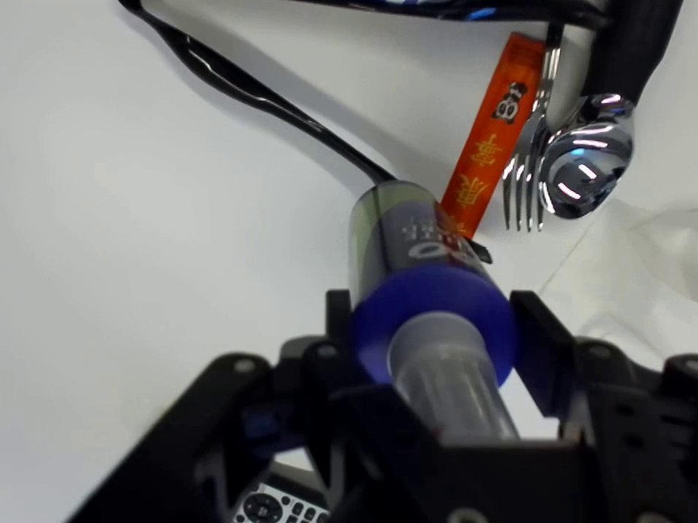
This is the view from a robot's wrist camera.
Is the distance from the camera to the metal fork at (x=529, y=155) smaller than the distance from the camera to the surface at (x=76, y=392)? yes
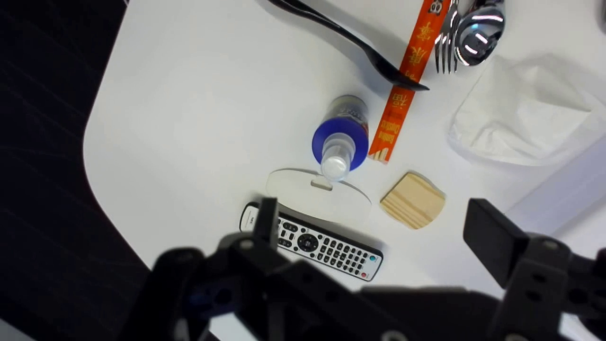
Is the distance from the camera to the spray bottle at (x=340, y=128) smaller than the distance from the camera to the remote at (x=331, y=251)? yes
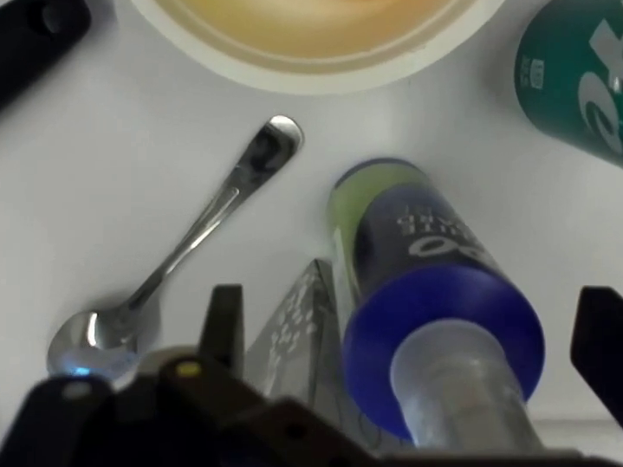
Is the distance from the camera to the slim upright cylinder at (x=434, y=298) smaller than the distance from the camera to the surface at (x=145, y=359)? yes
